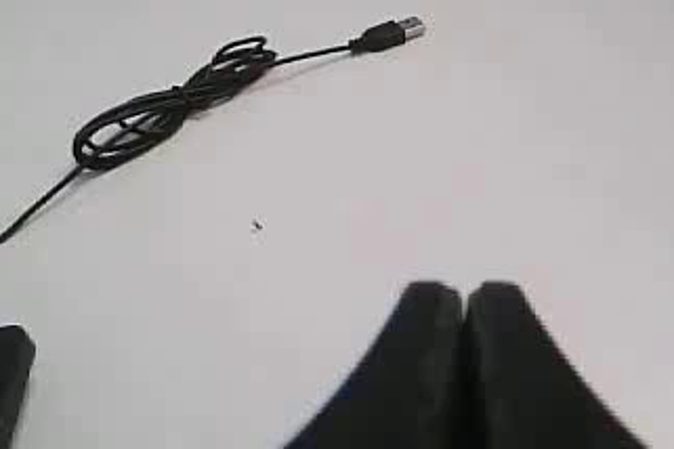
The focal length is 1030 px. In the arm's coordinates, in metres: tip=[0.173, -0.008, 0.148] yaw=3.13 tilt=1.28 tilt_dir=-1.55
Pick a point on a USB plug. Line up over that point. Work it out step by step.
USB plug: pixel (393, 36)
Spot straight below the gripper: below the image
Error right in the image ≈ -0.041 m
Error up in the image ≈ 0.367 m
Image right, in the arm's axes = (cos(yaw), sin(yaw)) = (cos(3.13), sin(3.13)) = (-1.000, 0.012)
Image up, in the arm's axes = (-sin(yaw), cos(yaw)) = (-0.012, -1.000)
Move = error right * image right + error up * image up = -0.041 * (-1.000, 0.012) + 0.367 * (-0.012, -1.000) = (0.037, -0.367) m
Goal = tip + move = (0.173, -0.008) + (0.037, -0.367) = (0.210, -0.375) m
Length of the move = sqrt(0.037^2 + (-0.367)^2) = 0.369 m
Lined up before moving (within 0.02 m)? 0.369 >= 0.02, so no
